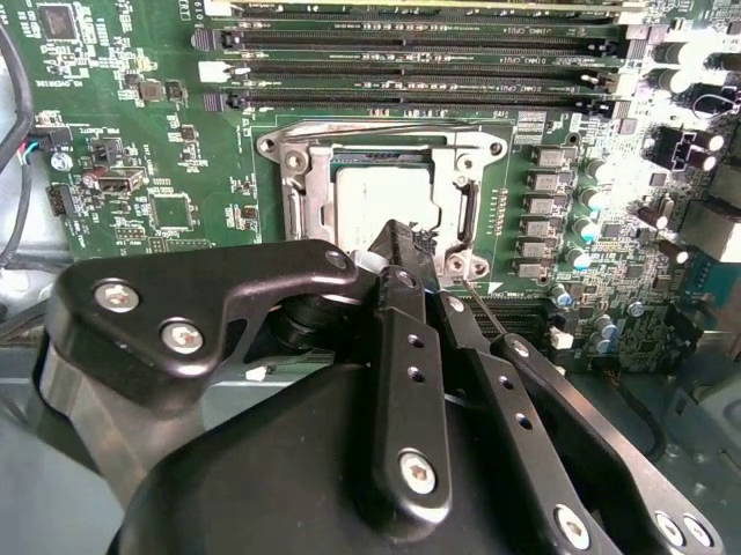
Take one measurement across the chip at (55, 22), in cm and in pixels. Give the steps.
Real size ≈ 1.2 cm
Edges: (42, 25), (74, 19)
Size in pixels = √((74 − 42)² + (25 − 19)²) = 33 px
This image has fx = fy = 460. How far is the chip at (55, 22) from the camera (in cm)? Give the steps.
Distance = focal length × real size ÷ size in pixels = 460 × 1.2 ÷ 33 = 16.7 cm
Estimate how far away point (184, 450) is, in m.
0.062
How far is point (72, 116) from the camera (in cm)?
18.3
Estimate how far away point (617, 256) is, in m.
0.213
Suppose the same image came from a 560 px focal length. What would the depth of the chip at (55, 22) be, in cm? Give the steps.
Distance = focal length × real size ÷ size in pixels = 560 × 1.2 ÷ 33 = 20.4 cm
